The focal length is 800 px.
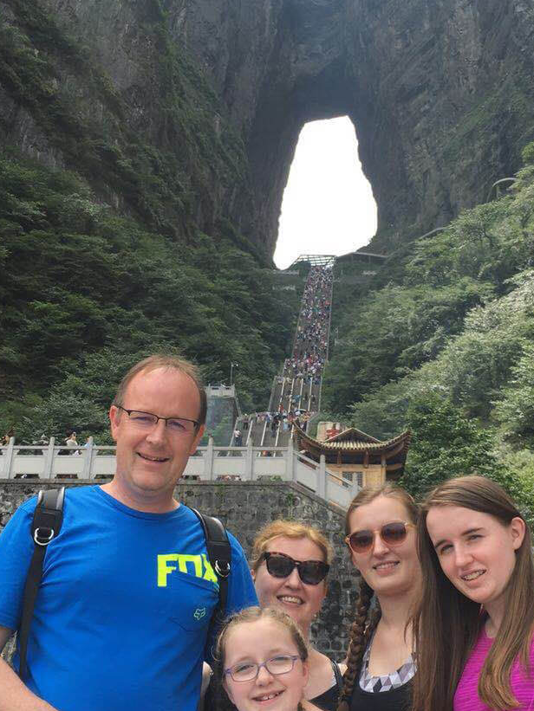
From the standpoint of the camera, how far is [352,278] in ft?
167

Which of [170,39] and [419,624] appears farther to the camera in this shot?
[170,39]

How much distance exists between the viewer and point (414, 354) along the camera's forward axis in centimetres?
3198

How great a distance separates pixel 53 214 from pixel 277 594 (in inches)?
1196

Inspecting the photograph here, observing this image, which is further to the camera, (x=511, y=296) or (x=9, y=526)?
(x=511, y=296)

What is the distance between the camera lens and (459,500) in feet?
6.79

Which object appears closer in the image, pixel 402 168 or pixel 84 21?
pixel 84 21

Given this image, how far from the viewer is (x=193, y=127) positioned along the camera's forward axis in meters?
49.0

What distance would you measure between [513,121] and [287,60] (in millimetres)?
25457

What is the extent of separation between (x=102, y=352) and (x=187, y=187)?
21.2 m

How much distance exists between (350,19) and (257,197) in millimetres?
16999

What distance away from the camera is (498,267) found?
33.8 meters

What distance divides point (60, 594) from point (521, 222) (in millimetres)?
35099

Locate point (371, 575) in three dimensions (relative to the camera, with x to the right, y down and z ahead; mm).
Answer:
(374, 789, 2824)

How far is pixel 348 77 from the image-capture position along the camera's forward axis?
6616cm

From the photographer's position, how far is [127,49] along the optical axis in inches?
1680

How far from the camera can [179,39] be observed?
52.1 metres

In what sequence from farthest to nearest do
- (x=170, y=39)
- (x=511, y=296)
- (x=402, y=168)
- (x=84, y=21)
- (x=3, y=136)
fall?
(x=402, y=168) → (x=170, y=39) → (x=84, y=21) → (x=3, y=136) → (x=511, y=296)

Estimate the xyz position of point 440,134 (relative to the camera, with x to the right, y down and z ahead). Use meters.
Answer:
(11.89, -15.09, 54.94)

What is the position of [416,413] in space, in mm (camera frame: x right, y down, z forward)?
(3678, 1437, 19530)

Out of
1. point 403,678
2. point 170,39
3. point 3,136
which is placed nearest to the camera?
point 403,678

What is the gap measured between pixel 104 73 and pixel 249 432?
25.0 meters

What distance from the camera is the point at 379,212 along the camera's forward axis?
61.4 meters
